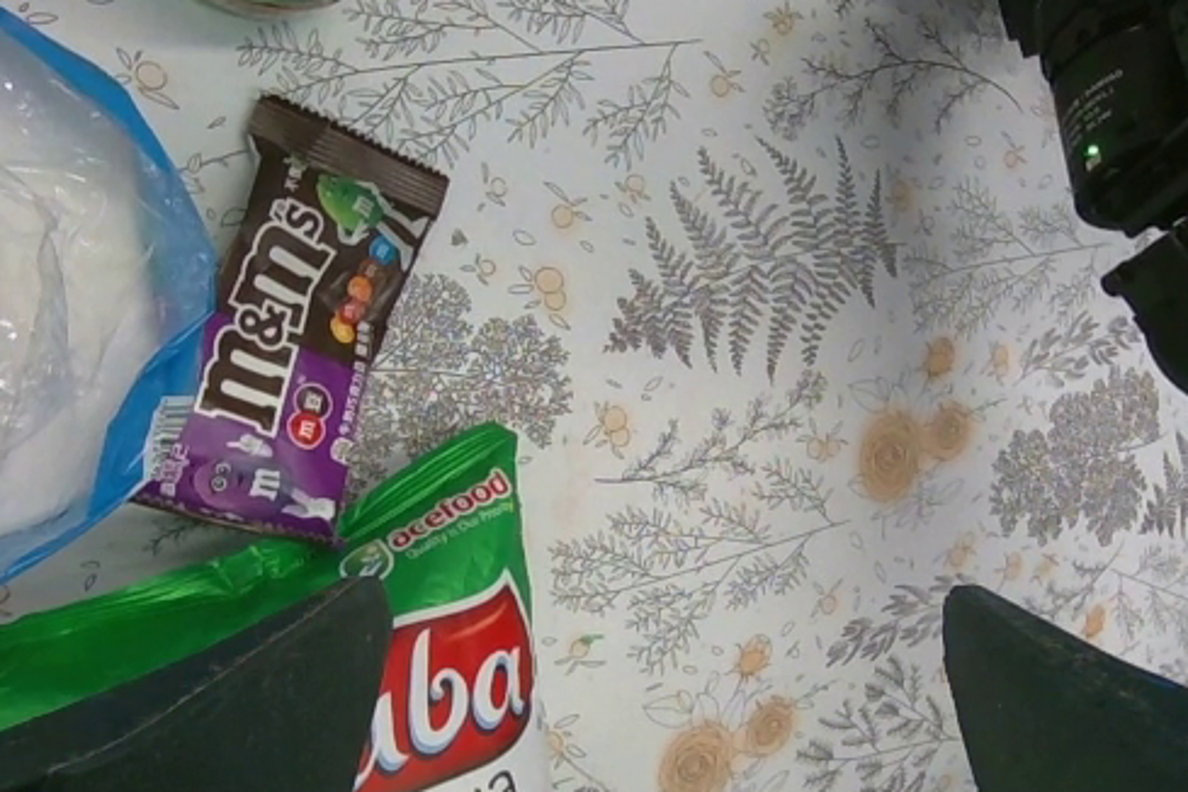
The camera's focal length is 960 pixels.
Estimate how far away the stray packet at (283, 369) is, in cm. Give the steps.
True span ≈ 12.9 cm
Edge pixels: (235, 526), (355, 134)
Span in the image = √((355 − 235)² + (526 − 134)²) = 410 px
Distance from the camera = focal length × true span ÷ span in the image = 960 × 12.9 ÷ 410 = 30.2 cm
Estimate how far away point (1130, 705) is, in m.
0.09
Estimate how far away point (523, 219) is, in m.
0.34
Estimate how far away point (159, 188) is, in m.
0.17
